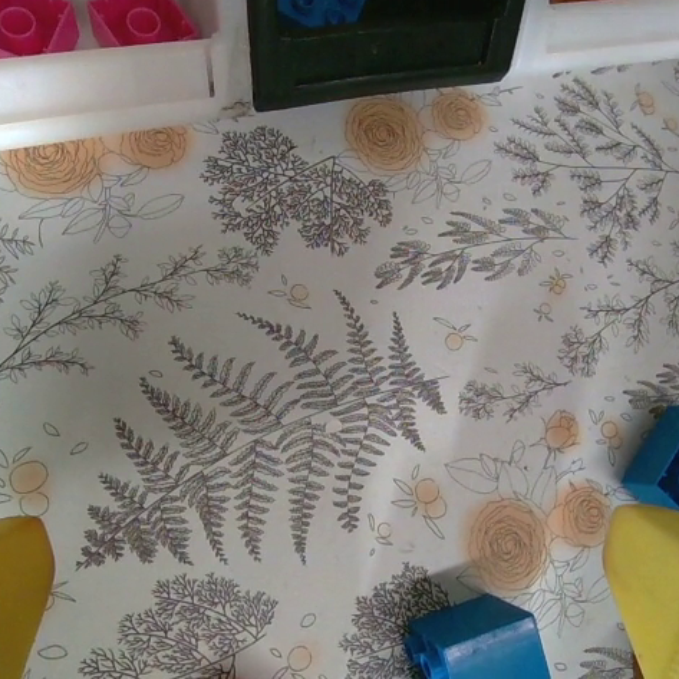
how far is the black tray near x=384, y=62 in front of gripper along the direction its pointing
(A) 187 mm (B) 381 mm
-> A
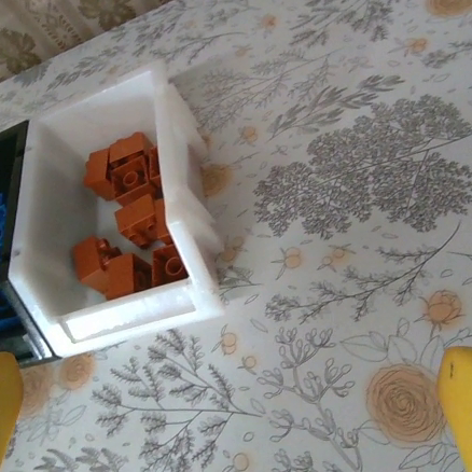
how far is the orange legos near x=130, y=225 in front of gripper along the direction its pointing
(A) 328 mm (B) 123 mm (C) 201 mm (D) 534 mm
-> C
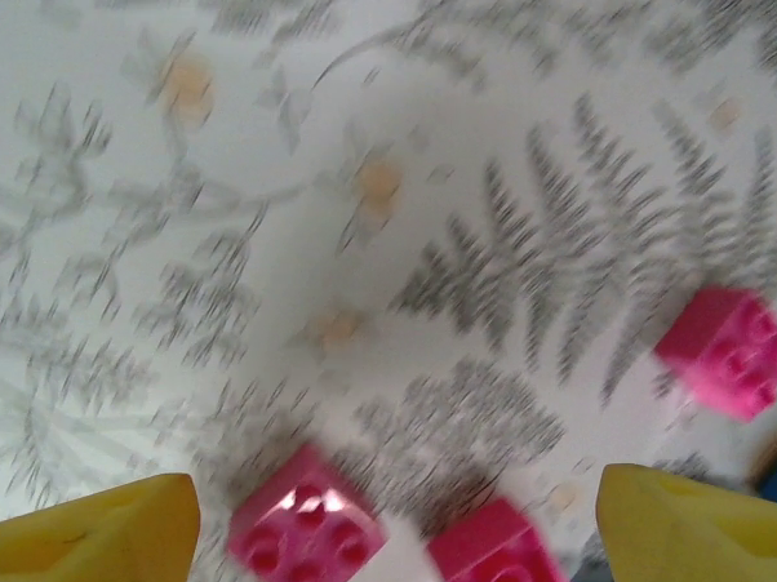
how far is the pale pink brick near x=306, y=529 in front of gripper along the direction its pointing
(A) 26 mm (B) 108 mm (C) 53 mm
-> A
